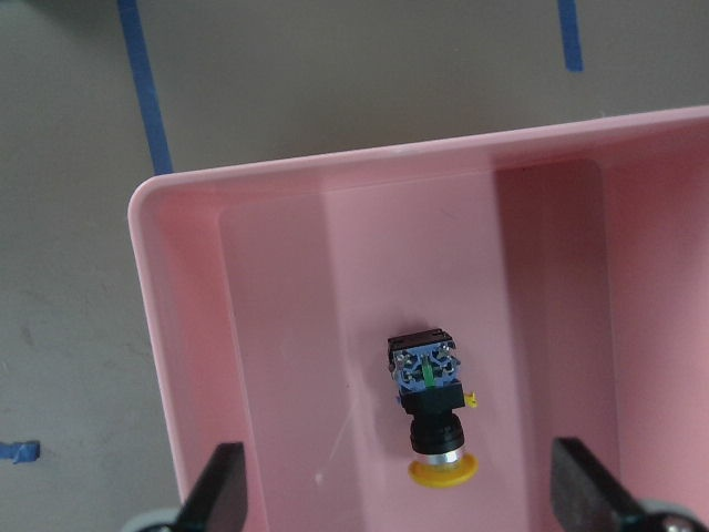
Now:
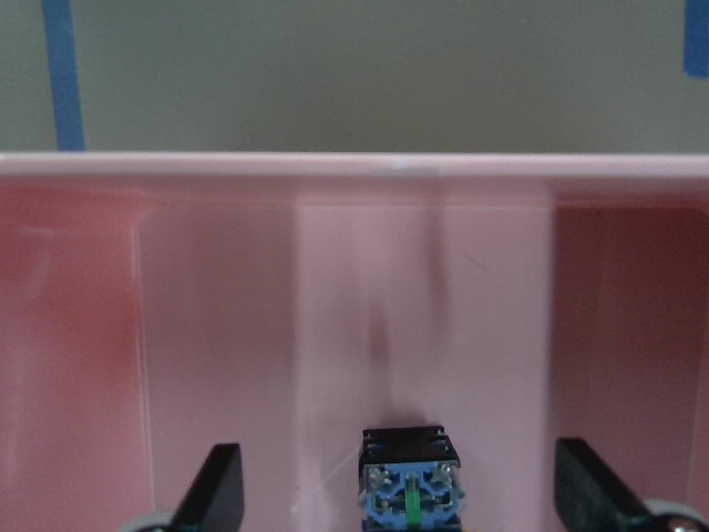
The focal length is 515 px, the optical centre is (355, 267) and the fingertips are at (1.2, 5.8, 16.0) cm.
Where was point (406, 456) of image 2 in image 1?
[418, 342]
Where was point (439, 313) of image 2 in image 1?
[428, 252]
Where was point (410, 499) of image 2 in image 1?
[426, 370]
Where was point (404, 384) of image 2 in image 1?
[411, 304]
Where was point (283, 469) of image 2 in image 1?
[336, 375]
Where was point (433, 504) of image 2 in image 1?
[441, 372]
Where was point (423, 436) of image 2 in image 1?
[428, 333]
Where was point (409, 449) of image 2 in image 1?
[420, 339]
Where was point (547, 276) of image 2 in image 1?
[496, 218]
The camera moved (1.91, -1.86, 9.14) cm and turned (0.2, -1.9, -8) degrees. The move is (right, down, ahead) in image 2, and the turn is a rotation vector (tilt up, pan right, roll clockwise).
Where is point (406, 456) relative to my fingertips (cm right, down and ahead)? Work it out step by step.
In image 1: (418, 342)
Lens distortion: small
With the camera's turn undone = (418, 342) rotated by (-0.2, 1.9, 8) degrees = (424, 353)
Disparity in y = 353 − 456 = -103 px
Pixels from centre = 353 − 267 = 86 px
Depth = (focal length × move down − pixels from centre × move ahead) ÷ disparity = (515 × (-1.86) − 86 × 9.14) ÷ (-103) = (-957.9 − 786.04) ÷ (-103) = -1743.94 ÷ (-103) = 16.9 cm
Right of the camera = (x − centre x) × depth ÷ focal length = (406 − 355) × 16.9 ÷ 515 = 1.7 cm
Down from the camera = (y − centre y) × depth ÷ focal length = (456 − 267) × 16.9 ÷ 515 = 6.2 cm
From the fingertips = (right, down, depth) − fingertips = (1.7, 6.2, 16.9) − (1.2, 5.8, 16.0) = (0.5, 0.4, 0.9) cm
Would the fingertips close on that exact spot? maybe
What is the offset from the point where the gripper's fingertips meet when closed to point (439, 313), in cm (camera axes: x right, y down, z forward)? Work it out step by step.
In image 1: (428, 252)
Lens distortion: small
With the camera's turn undone = (428, 252) rotated by (-0.2, 1.9, 8) degrees = (447, 265)
Disparity in y = 265 − 313 = -48 px
Pixels from centre = 265 − 267 = -2 px
Depth = (focal length × move down − pixels from centre × move ahead) ÷ disparity = (515 × (-1.86) − (-2) × 9.14) ÷ (-48) = (-957.9 − (-18.28)) ÷ (-48) = -939.62 ÷ (-48) = 19.6 cm
Right of the camera = (x − centre x) × depth ÷ focal length = (439 − 355) × 19.6 ÷ 515 = 3.2 cm
Down from the camera = (y − centre y) × depth ÷ focal length = (313 − 267) × 19.6 ÷ 515 = 1.8 cm
From the fingertips = (right, down, depth) − fingertips = (3.2, 1.8, 19.6) − (1.2, 5.8, 16.0) = (2.0, -4.0, 3.6) cm
Would the fingertips close on that exact spot? no
